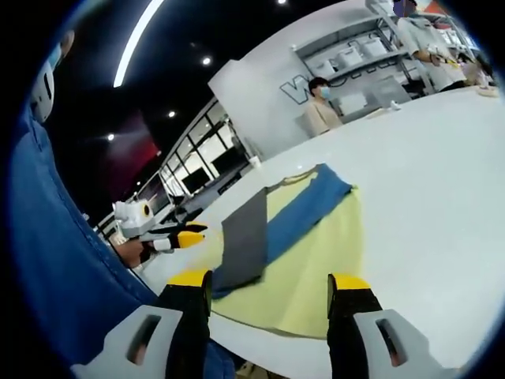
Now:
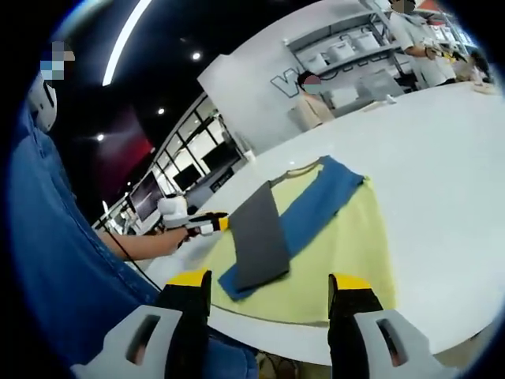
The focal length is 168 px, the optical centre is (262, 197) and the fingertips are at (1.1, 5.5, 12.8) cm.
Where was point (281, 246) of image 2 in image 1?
[262, 252]
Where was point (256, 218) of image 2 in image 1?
[246, 223]
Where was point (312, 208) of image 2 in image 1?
[297, 216]
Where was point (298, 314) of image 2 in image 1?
[265, 318]
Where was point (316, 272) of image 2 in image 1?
[288, 279]
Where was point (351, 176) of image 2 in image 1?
[340, 185]
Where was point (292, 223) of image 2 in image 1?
[276, 230]
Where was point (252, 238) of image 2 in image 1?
[239, 242]
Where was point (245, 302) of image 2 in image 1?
[220, 301]
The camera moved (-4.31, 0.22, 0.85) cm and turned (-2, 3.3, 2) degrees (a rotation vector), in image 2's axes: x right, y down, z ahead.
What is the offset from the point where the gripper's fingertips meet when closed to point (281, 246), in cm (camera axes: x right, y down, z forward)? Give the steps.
In image 1: (262, 252)
Lens distortion: small
With the camera's turn undone = (262, 252) rotated by (2, -3.3, -2) degrees = (254, 246)
Parallax in x = 254 − 281 = -27 px
Pixels from centre = 254 − 262 = -8 px
Depth = (focal length × move right − pixels from centre × move ahead) / parallax = (168 × (-4.31) − (-8) × 0.85) / (-27) = (-724.08 − (-6.8)) / (-27) = -717.28 / (-27) = 26.6 cm
Right of the camera ≈ 3.1 cm
Down from the camera ≈ 8.1 cm
Offset = (right, down, depth) − fingertips = (3.1, 8.1, 26.6) − (1.1, 5.5, 12.8) = (2.0, 2.6, 13.8) cm
Would the fingertips close on that exact spot? no
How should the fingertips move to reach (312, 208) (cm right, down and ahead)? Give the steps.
In image 1: (297, 216)
Lens distortion: small
With the camera's turn undone = (297, 216) rotated by (2, -3.3, -2) degrees = (287, 209)
Parallax in x = 287 − 312 = -25 px
Pixels from centre = 287 − 262 = 25 px
Depth = (focal length × move right − pixels from centre × move ahead) / parallax = (168 × (-4.31) − 25 × 0.85) / (-25) = (-724.08 − 21.25) / (-25) = -745.33 / (-25) = 29.8 cm
Right of the camera ≈ 9.1 cm
Down from the camera ≈ 2.1 cm
Offset = (right, down, depth) − fingertips = (9.1, 2.1, 29.8) − (1.1, 5.5, 12.8) = (8.0, -3.4, 17.0) cm
Would the fingertips close on that exact spot? no
